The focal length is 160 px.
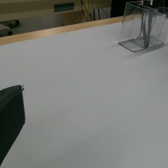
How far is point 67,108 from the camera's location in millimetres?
246

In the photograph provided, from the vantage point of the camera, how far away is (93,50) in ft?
1.290

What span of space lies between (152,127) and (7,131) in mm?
207

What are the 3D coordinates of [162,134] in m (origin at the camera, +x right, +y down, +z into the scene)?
(0.107, 0.068, 0.223)

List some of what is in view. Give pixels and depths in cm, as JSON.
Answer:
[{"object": "holder", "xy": [147, 26], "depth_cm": 37.1}]

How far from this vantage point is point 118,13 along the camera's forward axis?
154.6cm

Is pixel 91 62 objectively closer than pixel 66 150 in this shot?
No

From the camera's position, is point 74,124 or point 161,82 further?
point 161,82

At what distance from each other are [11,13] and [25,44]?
113.1 cm

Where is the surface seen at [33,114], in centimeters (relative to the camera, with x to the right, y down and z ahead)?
(-7.2, 4.4, 23.2)

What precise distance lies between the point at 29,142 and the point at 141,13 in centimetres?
33.0

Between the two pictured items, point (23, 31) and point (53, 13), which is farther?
point (23, 31)

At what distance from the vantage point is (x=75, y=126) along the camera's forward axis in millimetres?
222

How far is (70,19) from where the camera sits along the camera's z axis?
197.7cm

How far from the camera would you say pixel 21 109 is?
0.296ft

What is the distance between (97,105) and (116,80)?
0.252ft

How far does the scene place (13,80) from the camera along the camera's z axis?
0.286 meters

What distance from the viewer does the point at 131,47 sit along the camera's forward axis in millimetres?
405
